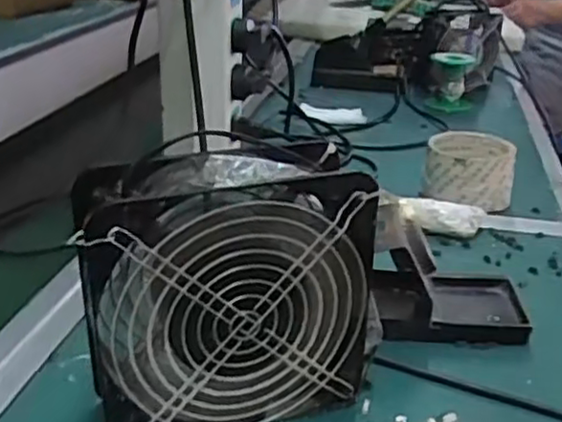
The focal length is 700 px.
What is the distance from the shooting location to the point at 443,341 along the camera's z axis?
1.554ft

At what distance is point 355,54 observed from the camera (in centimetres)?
110.6

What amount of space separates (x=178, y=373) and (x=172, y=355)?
0.01m

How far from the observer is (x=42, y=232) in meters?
0.58

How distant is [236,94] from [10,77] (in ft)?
1.34

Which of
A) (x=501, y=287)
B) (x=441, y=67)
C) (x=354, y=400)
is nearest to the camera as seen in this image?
(x=354, y=400)

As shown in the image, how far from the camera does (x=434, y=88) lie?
1079 millimetres

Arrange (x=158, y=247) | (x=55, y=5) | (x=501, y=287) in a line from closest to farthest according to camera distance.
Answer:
(x=158, y=247) → (x=501, y=287) → (x=55, y=5)

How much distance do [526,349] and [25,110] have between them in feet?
2.36

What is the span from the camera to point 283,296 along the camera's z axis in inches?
14.29

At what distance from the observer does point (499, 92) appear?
3.492 feet

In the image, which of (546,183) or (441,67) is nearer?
(546,183)

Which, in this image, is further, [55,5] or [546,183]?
[55,5]

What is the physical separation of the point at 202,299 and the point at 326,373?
0.312 feet

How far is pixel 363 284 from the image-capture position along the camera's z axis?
0.39 metres

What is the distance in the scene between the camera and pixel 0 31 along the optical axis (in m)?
1.51

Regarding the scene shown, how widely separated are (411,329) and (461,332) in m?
0.03

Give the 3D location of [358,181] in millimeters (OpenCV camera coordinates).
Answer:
(40, -15, 356)

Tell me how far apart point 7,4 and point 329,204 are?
58.96 inches

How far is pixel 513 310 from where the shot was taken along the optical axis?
0.50 m

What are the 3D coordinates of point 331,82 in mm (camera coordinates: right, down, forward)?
(81, -203, 1113)

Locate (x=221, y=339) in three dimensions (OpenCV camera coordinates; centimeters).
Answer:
(-3.1, 6.6, 35.9)

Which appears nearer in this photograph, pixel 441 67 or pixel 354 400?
pixel 354 400
